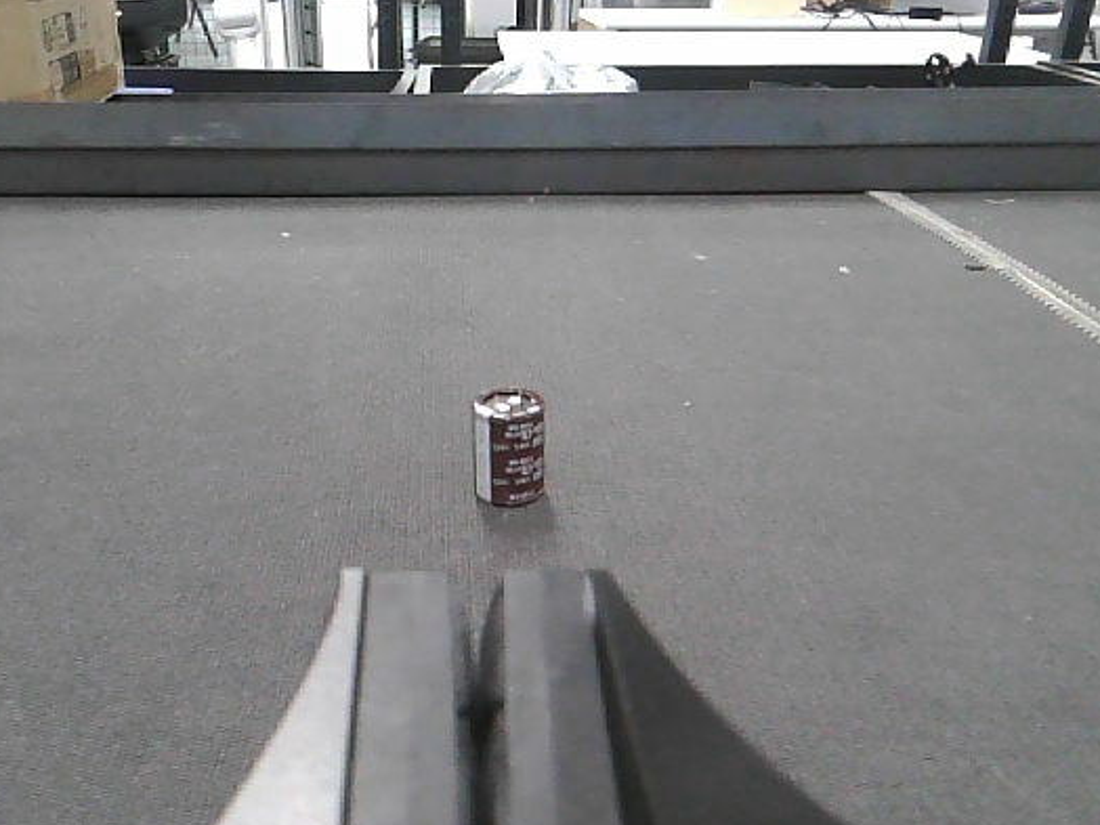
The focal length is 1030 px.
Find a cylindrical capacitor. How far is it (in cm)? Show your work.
Location: (511, 448)
Edges: (509, 389), (509, 506)
Size in pixels = 506 - 389 = 117 px
Physical size ≈ 4.9 cm
Distance = focal length · physical size / size in pixels = 1030 · 4.9 / 117 = 43.1 cm
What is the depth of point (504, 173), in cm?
88.2
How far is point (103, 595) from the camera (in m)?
0.382
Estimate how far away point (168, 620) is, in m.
0.369
